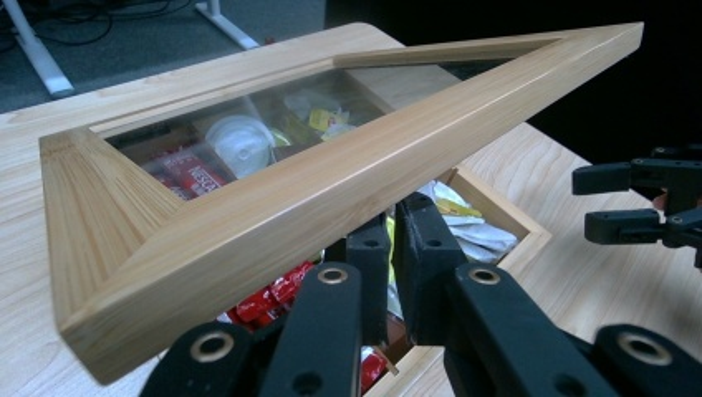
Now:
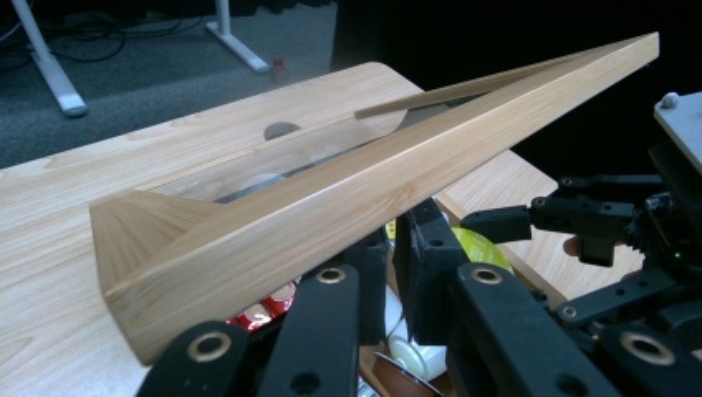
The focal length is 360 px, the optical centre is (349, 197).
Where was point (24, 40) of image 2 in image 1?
[8, 24]
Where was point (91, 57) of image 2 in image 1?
[78, 40]
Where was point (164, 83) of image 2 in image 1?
[154, 65]
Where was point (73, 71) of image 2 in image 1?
[60, 55]
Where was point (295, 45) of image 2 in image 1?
[287, 25]
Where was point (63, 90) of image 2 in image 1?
[50, 73]
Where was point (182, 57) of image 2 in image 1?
[172, 38]
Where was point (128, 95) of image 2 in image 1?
[117, 77]
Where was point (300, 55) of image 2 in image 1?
[292, 35]
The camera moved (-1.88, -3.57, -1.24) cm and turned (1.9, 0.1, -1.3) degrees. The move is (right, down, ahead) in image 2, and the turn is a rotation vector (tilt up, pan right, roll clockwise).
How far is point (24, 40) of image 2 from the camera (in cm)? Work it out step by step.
Match in image 1: (8, 24)
Lens distortion: small
Without the rotation = (8, 24) rotated by (-1.9, -0.1, 1.3) degrees = (16, 31)
Parallax in y = 31 - 40 = -9 px, too small to triangulate
Estimated depth ≈ 155.9 cm
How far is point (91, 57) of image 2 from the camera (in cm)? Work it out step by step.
Match in image 1: (78, 40)
Lens distortion: small
Without the rotation = (78, 40) rotated by (-1.9, -0.1, 1.3) degrees = (84, 48)
Parallax in y = 48 - 57 = -9 px, too small to triangulate
Estimated depth ≈ 157.2 cm
